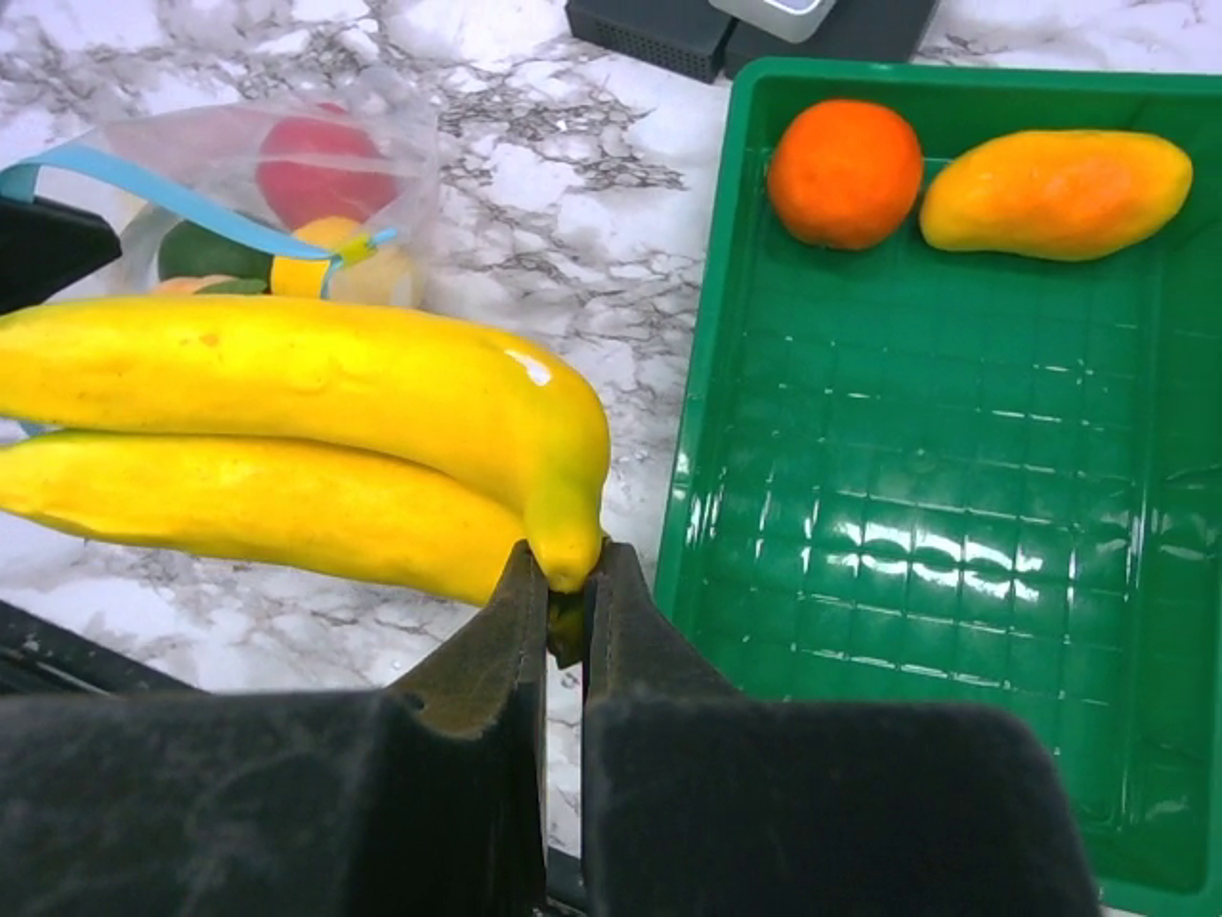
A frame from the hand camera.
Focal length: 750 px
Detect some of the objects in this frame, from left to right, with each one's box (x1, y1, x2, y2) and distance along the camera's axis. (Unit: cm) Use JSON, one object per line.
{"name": "green plastic tray", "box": [657, 59, 1222, 917], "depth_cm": 39.5}
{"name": "orange fruit", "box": [768, 99, 924, 250], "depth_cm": 35.7}
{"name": "yellow mango", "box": [920, 130, 1193, 262], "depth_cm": 35.5}

